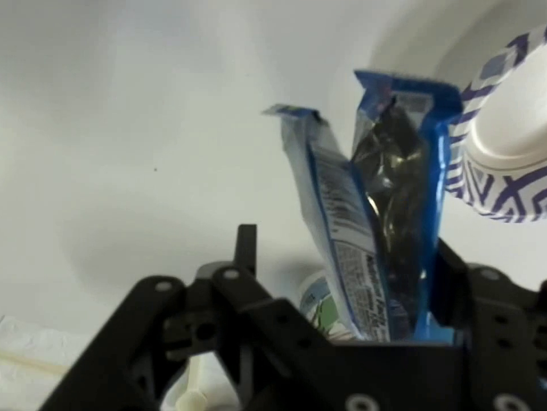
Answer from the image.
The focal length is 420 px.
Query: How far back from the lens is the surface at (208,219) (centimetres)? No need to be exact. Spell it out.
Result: Thirty centimetres.
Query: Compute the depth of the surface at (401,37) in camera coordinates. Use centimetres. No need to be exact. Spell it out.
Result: Twenty-two centimetres.
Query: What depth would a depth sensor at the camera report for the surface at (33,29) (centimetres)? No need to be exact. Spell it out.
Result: Twenty centimetres.
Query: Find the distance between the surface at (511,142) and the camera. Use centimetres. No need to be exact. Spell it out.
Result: Twenty-seven centimetres.
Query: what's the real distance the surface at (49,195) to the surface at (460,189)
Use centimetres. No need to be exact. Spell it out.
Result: Twenty-six centimetres.
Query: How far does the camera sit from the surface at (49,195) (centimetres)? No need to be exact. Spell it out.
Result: Twenty-six centimetres.
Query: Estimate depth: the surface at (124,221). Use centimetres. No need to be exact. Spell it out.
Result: Twenty-nine centimetres.
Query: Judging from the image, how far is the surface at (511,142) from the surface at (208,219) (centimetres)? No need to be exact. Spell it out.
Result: Twenty centimetres.
